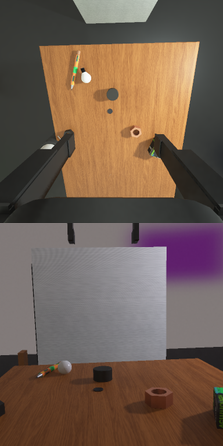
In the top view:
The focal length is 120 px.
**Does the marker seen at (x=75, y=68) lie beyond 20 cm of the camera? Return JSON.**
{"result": true}

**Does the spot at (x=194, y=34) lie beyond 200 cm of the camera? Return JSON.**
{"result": false}

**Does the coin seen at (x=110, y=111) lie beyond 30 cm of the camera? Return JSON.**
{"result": true}

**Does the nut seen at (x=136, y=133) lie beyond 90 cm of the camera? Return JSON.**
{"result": false}

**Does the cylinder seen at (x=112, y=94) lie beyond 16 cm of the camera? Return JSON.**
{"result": true}

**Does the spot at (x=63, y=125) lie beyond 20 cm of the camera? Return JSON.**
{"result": true}

